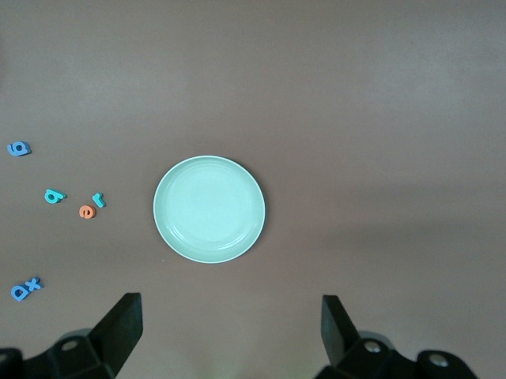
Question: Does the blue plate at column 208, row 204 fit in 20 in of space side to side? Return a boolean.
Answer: True

